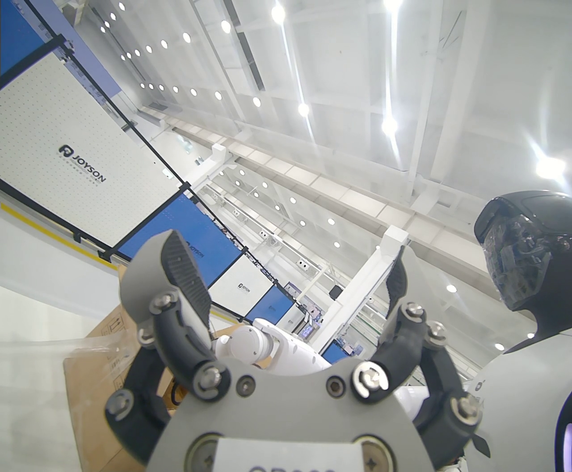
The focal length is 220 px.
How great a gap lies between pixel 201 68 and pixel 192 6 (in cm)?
266.2

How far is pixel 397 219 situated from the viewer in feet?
29.25

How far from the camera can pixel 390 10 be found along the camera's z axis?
4963 millimetres

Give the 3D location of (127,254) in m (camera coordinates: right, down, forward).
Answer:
(-1.900, 0.208, 2.385)

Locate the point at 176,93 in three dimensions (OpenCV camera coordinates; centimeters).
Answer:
(-698.3, -858.4, 1238.4)

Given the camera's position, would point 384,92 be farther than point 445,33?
Yes

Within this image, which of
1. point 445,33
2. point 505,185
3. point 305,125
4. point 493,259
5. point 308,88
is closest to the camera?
point 493,259

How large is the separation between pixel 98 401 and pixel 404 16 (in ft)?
26.87

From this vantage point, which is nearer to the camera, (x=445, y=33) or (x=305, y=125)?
(x=445, y=33)

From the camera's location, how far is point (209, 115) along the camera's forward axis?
41.257 feet

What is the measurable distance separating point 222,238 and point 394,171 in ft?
26.13

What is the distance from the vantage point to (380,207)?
939.3cm

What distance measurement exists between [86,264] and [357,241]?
36.060 ft

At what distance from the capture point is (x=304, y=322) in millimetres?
7307

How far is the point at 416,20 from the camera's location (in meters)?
4.88

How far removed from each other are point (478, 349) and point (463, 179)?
7161mm

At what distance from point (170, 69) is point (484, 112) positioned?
579.09 inches

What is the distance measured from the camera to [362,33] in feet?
19.25

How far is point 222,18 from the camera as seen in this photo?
25.007ft

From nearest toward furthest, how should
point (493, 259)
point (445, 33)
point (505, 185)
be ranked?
point (493, 259) → point (445, 33) → point (505, 185)

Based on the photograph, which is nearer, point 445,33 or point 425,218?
point 445,33

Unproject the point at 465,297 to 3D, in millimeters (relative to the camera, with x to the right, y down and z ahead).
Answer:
(7012, 2505, 8309)

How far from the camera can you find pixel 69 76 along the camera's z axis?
1420 millimetres
